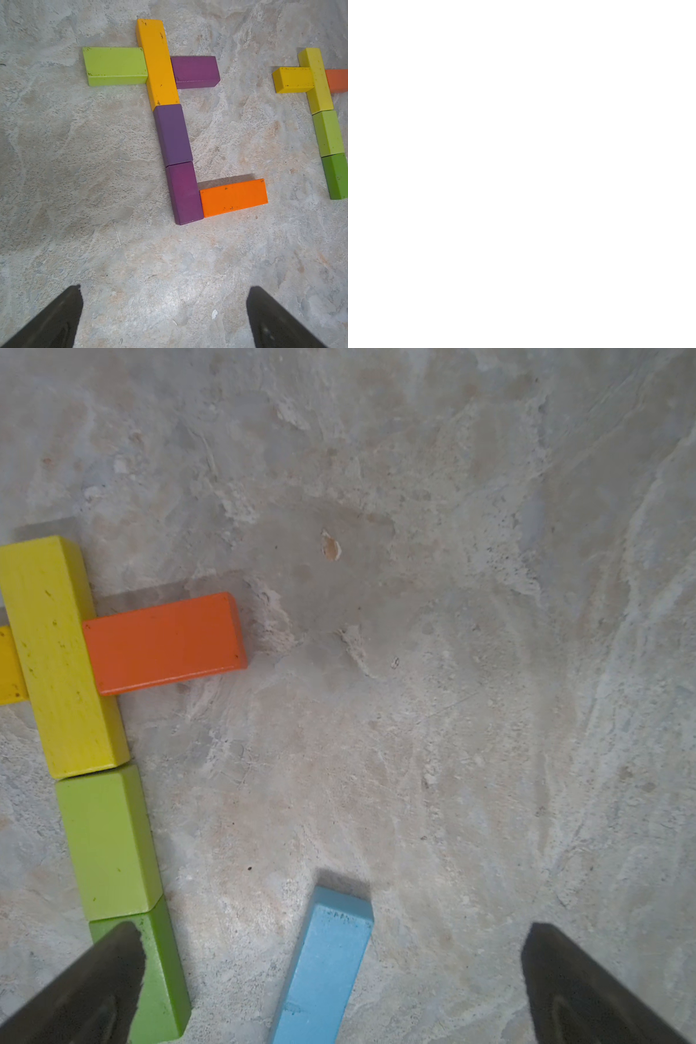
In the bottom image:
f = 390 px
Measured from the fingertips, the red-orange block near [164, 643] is 0.12 metres away.
